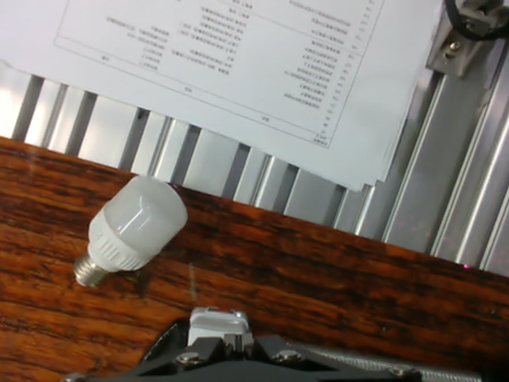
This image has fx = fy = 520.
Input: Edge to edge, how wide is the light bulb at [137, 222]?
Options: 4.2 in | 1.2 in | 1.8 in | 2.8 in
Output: 1.8 in
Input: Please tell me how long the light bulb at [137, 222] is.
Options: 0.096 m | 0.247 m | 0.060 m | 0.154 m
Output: 0.096 m
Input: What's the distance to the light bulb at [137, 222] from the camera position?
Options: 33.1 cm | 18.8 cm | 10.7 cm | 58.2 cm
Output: 33.1 cm
